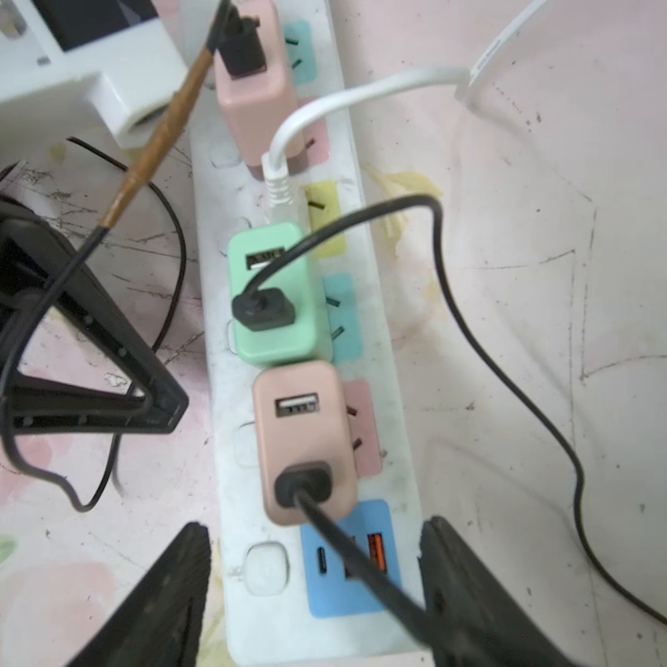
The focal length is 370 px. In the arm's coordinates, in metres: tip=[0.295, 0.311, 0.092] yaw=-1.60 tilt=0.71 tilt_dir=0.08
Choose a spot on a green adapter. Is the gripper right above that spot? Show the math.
Green adapter: at (299, 341)
Going straight down, the gripper lands at: (328, 494)
Gap right in the image ≈ -0.004 m
Gap up in the image ≈ 0.049 m
Image right, in the arm's axes = (cos(yaw), sin(yaw)) = (cos(-1.60), sin(-1.60)) = (-0.029, -1.000)
Image up, in the arm's axes = (-sin(yaw), cos(yaw)) = (1.000, -0.029)
Move = gap right · image right + gap up · image up = -0.004 · (-0.029, -1.000) + 0.049 · (1.000, -0.029) = (0.049, 0.003) m
Goal = tip + move = (0.295, 0.311) + (0.049, 0.003) = (0.344, 0.314) m
Distance to move = √(0.049² + 0.003²) = 0.049 m
Lined up (within 0.02 m)? 0.049 ≥ 0.02, so no
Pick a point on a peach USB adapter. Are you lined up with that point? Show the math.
Peach USB adapter: at (299, 399)
Going straight down, the gripper lands at: (328, 494)
Gap right in the image ≈ -0.004 m
Gap up in the image ≈ 0.034 m
Image right, in the arm's axes = (cos(yaw), sin(yaw)) = (cos(-1.60), sin(-1.60)) = (-0.029, -1.000)
Image up, in the arm's axes = (-sin(yaw), cos(yaw)) = (1.000, -0.029)
Move = gap right · image right + gap up · image up = -0.004 · (-0.029, -1.000) + 0.034 · (1.000, -0.029) = (0.034, 0.003) m
Goal = tip + move = (0.295, 0.311) + (0.034, 0.003) = (0.329, 0.314) m
Distance to move = √(0.034² + 0.003²) = 0.034 m
Lined up (within 0.02 m)? 0.034 ≥ 0.02, so no
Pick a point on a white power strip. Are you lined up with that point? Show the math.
White power strip: at (277, 631)
Going straight down, the gripper lands at: (328, 494)
Gap right in the image ≈ -0.018 m
Gap up in the image ≈ -0.040 m
Image right, in the arm's axes = (cos(yaw), sin(yaw)) = (cos(-1.60), sin(-1.60)) = (-0.029, -1.000)
Image up, in the arm's axes = (-sin(yaw), cos(yaw)) = (1.000, -0.029)
Move = gap right · image right + gap up · image up = -0.018 · (-0.029, -1.000) + (-0.040) · (1.000, -0.029) = (-0.039, 0.019) m
Goal = tip + move = (0.295, 0.311) + (-0.039, 0.019) = (0.256, 0.330) m
Distance to move = √((-0.039)² + 0.019²) = 0.043 m
Lined up (within 0.02 m)? 0.043 ≥ 0.02, so no
